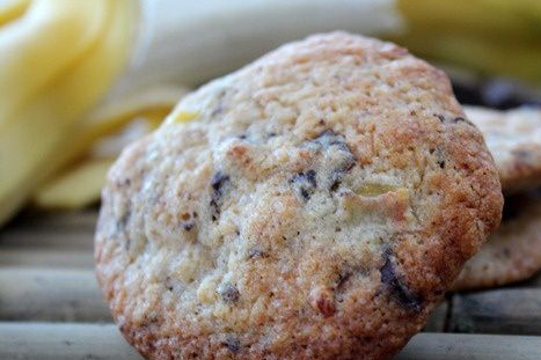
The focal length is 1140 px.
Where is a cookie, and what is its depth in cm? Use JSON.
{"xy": [297, 217], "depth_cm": 19.5}
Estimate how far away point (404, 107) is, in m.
0.203
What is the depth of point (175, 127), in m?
0.222
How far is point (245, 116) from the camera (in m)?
0.213
